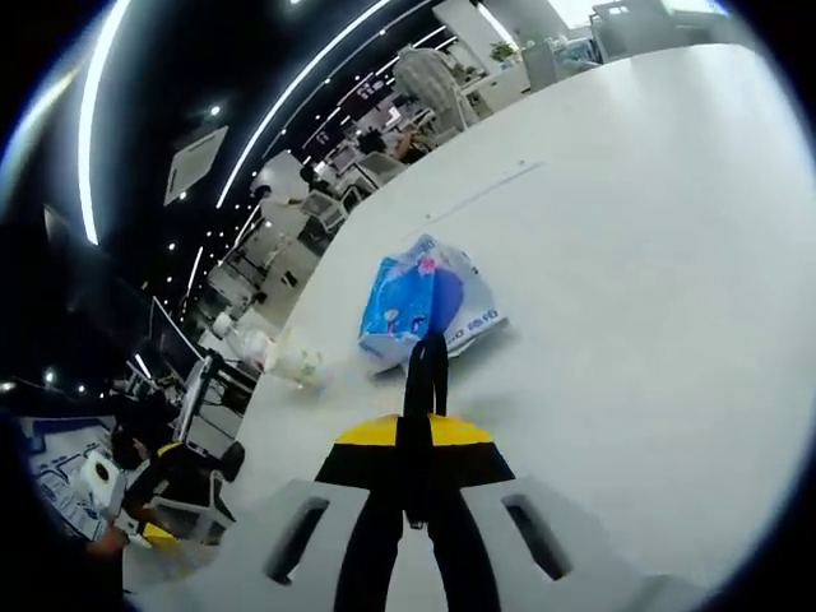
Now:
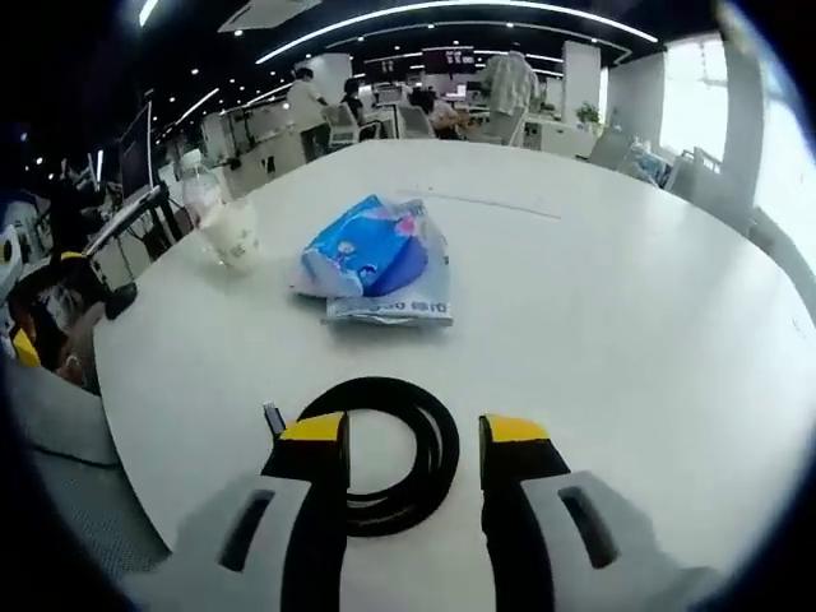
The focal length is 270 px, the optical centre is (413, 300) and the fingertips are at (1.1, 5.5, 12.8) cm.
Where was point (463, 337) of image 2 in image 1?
[524, 326]
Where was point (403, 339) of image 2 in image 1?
[476, 361]
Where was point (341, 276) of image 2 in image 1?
[398, 341]
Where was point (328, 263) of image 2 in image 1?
[383, 337]
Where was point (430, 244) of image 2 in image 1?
[455, 265]
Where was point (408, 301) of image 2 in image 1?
[464, 326]
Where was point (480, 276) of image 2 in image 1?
[510, 263]
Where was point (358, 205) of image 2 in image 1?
[379, 274]
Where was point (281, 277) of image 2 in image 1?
[354, 370]
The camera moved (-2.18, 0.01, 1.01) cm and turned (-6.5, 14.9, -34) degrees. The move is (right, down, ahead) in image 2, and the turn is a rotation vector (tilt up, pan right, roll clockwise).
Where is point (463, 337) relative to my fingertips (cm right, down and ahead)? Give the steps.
In image 1: (524, 326)
Lens distortion: too large to triangulate
Depth ≈ 21.1 cm
Right of the camera = (x − centre x) × depth ÷ focal length = (463 − 413) × 21.1 ÷ 270 = 3.9 cm
Down from the camera = (y − centre y) × depth ÷ focal length = (337 − 300) × 21.1 ÷ 270 = 2.9 cm
Offset = (right, down, depth) − fingertips = (3.9, 2.9, 21.1) − (1.1, 5.5, 12.8) = (2.8, -2.6, 8.3) cm
Between the fingers? no
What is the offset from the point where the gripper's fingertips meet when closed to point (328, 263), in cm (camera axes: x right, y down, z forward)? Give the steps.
In image 1: (383, 337)
Lens distortion: too large to triangulate
Depth ≈ 21.8 cm
Right of the camera ≈ -7.2 cm
Down from the camera ≈ -3.2 cm
Offset = (right, down, depth) − fingertips = (-7.2, -3.2, 21.8) − (1.1, 5.5, 12.8) = (-8.3, -8.7, 9.0) cm
Between the fingers? no
